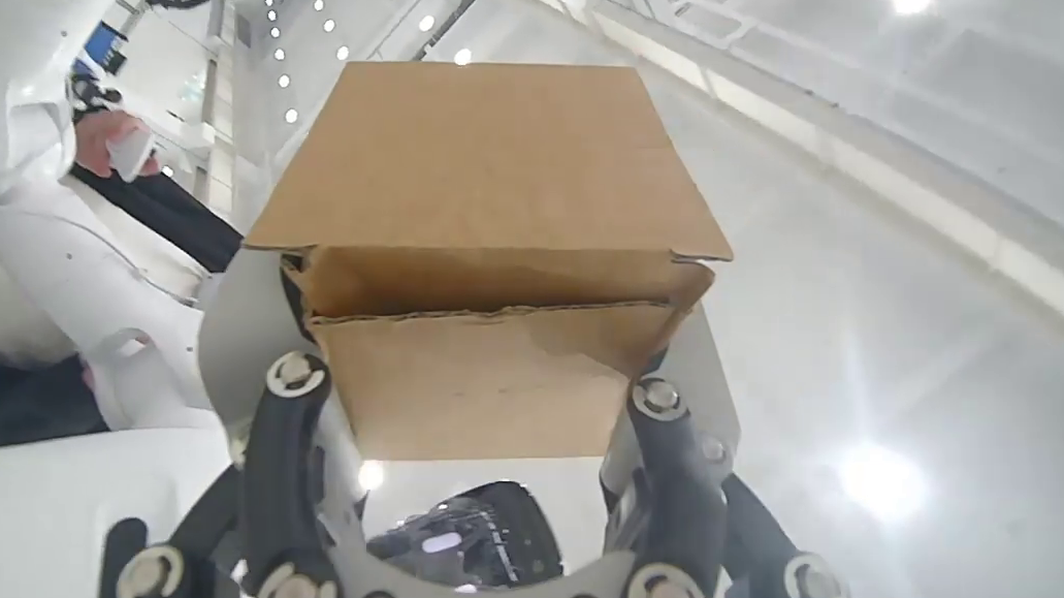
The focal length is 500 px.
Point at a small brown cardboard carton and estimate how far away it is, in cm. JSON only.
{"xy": [491, 242], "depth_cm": 8.2}
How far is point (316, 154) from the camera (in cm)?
9.9
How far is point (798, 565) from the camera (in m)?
0.074
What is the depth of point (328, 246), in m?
0.080
